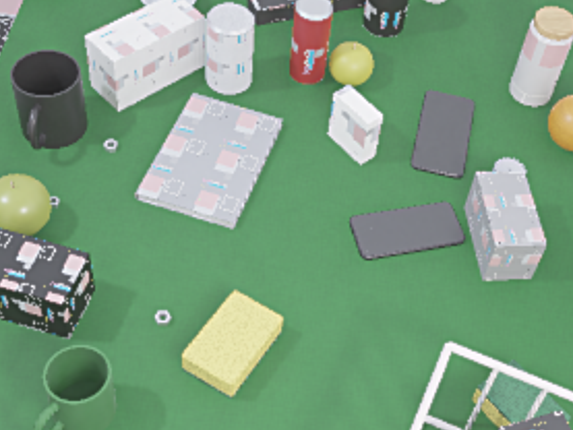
So is the box @ (32, 282) further from the camera than 3 metres, would you say?
A. No B. Yes
A.
So is point (511, 197) further from the camera than 2 metres, would you say?
A. No B. Yes
A.
So is point (102, 362) further from the camera than 0.8 metres, would you say?
A. No B. Yes
B.
So is point (319, 42) further from the camera than 3 metres, would you say?
A. Yes B. No
B.
So is point (7, 238) further from the camera than 2 metres, would you say?
A. No B. Yes
A.
So is point (209, 191) further from the camera than 2.9 metres, would you say?
A. No B. Yes
A.
Depth of point (36, 199) from the viewer?
A. 0.62 metres B. 1.21 metres
B.
Less than 3 metres from the camera: is that where point (56, 203) is?
A. No B. Yes
B.
